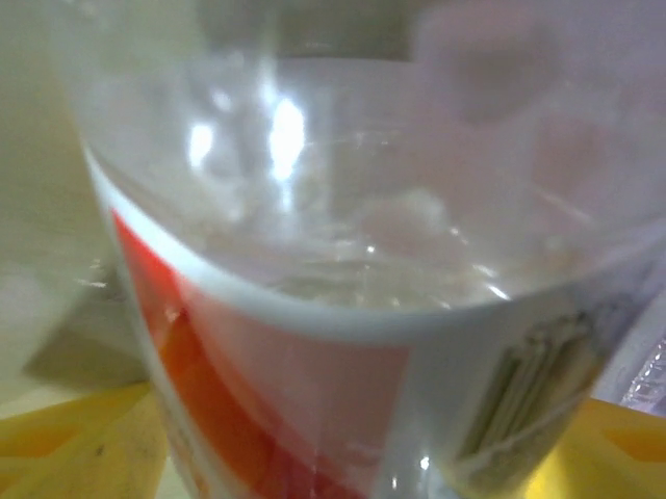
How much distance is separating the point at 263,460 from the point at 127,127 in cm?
5.7

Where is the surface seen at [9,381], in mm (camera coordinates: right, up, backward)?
(-57, -23, -71)

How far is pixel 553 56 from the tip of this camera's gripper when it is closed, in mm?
102

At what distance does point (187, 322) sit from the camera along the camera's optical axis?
0.07 metres

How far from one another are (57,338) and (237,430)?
0.119ft

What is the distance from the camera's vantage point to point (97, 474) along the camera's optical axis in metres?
0.07

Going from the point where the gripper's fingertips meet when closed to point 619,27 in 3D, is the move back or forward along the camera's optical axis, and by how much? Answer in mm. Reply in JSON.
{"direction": "forward", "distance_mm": 28}

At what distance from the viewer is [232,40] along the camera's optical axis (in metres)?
0.06

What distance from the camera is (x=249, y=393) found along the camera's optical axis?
0.07 meters

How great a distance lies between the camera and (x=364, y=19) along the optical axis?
7.5 cm

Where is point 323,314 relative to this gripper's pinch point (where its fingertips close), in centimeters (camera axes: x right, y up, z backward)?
(-0.3, 1.8, 2.3)

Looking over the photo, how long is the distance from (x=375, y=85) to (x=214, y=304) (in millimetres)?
53

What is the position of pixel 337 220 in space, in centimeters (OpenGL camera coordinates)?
(0.1, 0.6, -8.5)

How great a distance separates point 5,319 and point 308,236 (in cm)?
5.3

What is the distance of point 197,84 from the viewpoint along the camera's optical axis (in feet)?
0.21

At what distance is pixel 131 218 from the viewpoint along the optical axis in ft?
0.21

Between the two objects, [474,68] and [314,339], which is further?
[474,68]

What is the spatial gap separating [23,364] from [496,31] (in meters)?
0.12

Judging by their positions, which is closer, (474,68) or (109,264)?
(109,264)

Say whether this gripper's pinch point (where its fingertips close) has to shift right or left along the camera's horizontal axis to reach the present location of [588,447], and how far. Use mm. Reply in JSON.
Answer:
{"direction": "right", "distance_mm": 39}

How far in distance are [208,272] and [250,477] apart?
0.04m

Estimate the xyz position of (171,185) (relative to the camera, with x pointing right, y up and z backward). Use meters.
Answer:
(-0.026, 0.010, -0.066)

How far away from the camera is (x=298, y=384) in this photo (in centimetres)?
6.7

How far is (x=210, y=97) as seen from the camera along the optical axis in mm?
66
